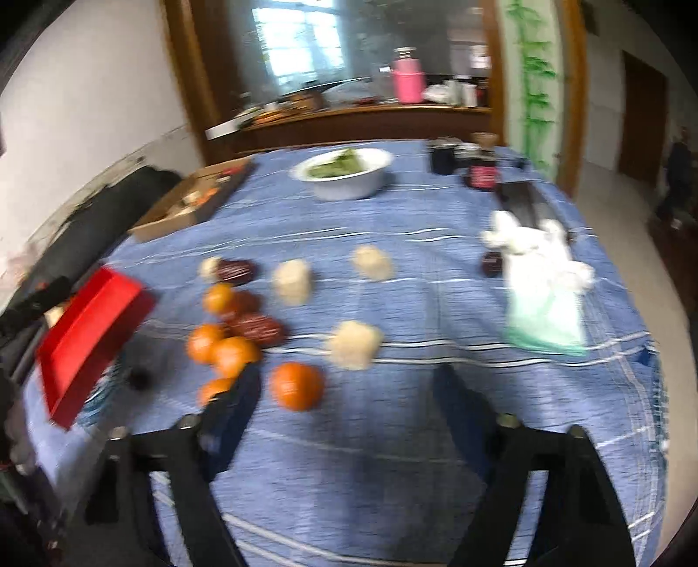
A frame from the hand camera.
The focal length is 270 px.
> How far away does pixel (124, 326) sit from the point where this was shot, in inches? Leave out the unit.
9.2
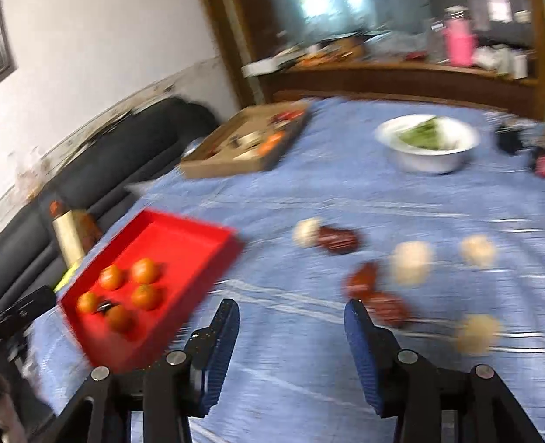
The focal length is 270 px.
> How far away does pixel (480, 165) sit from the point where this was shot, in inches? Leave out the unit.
12.5
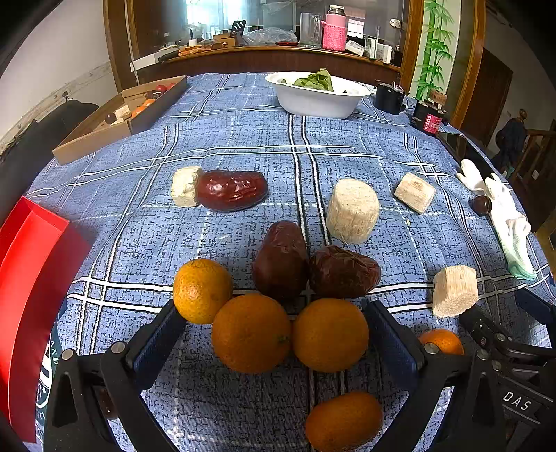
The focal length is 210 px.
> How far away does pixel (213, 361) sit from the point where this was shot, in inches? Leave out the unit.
3.6
